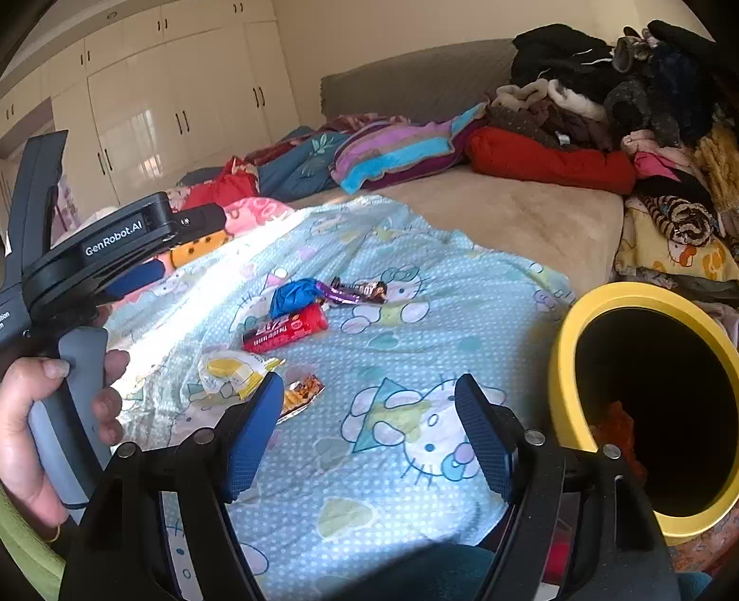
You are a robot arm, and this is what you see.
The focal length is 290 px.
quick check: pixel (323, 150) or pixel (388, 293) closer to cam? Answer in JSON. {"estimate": "pixel (388, 293)"}
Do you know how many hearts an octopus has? An octopus has three hearts.
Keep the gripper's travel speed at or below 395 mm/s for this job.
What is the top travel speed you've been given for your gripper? 395 mm/s
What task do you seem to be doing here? Clearing wrappers off the bed
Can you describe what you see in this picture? Gripper jaws face a few crumpled wrappers on a blue cartoon-cat sheet, with a dark, yellow-rimmed bin on the right, a hand holding another gripper on the left, and piles of clothes and bedding behind.
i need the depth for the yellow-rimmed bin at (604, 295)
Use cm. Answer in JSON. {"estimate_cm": 22.7}
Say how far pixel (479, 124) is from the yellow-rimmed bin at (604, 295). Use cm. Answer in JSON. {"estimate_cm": 74.7}
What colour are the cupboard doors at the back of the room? The cupboard doors are cream-coloured.
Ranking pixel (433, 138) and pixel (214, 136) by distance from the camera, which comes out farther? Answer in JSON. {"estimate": "pixel (214, 136)"}
